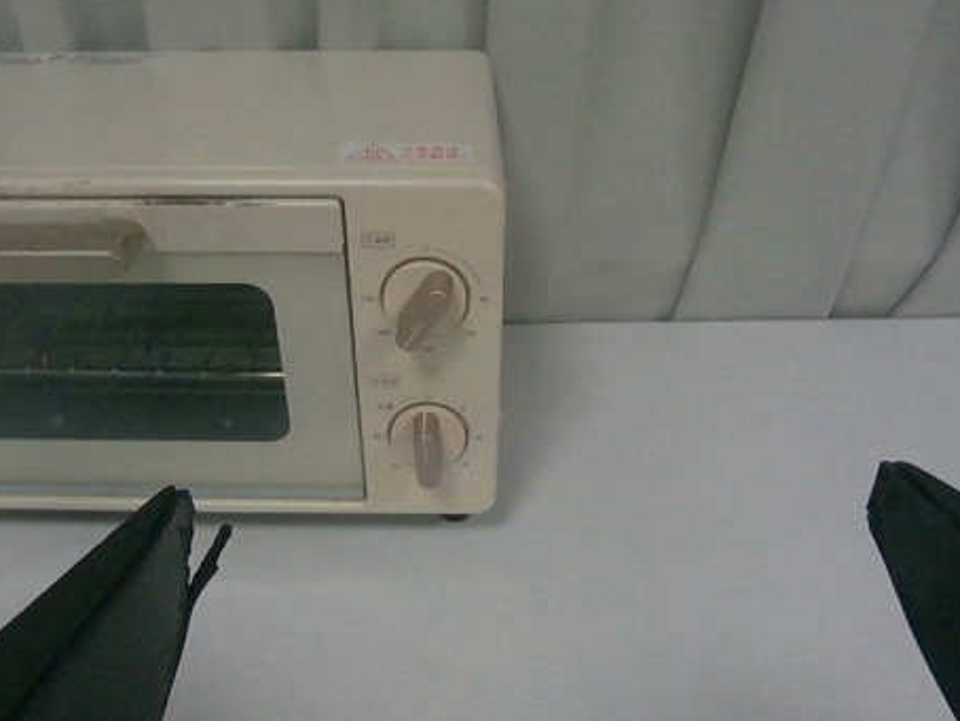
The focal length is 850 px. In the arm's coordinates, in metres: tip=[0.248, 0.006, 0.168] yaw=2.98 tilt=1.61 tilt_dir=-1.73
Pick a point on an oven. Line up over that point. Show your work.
Oven: at (134, 275)
Where the gripper would land: below the picture
Gap right in the picture ≈ -0.133 m
Gap up in the picture ≈ 0.238 m
Picture right, in the arm's axes = (cos(yaw), sin(yaw)) = (cos(2.98), sin(2.98)) = (-0.987, 0.161)
Picture up, in the arm's axes = (-sin(yaw), cos(yaw)) = (-0.161, -0.987)
Move = gap right × picture right + gap up × picture up = -0.133 × (-0.987, 0.161) + 0.238 × (-0.161, -0.987) = (0.093, -0.256) m
Target = tip + move = (0.248, 0.006) + (0.093, -0.256) = (0.341, -0.250) m
Distance to move = √(0.093² + (-0.256)²) = 0.272 m
Already lined up (within 0.02 m)? 0.272 ≥ 0.02, so no
